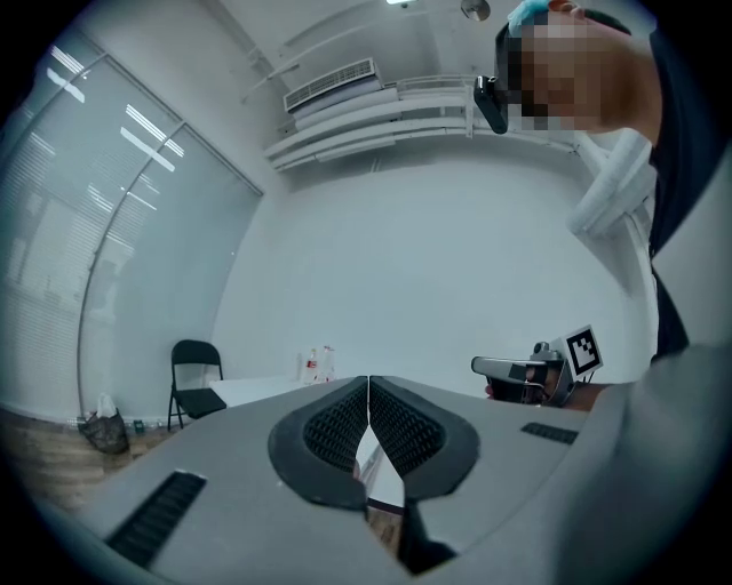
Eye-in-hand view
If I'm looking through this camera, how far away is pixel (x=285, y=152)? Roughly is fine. 60 inches
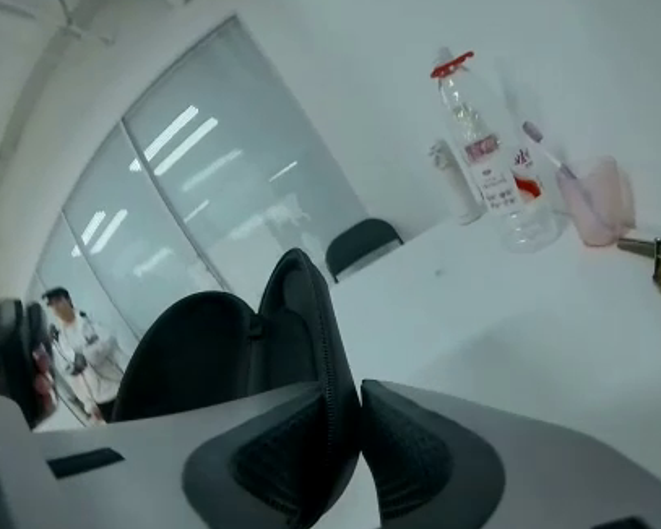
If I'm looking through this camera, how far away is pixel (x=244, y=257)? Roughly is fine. 63 inches
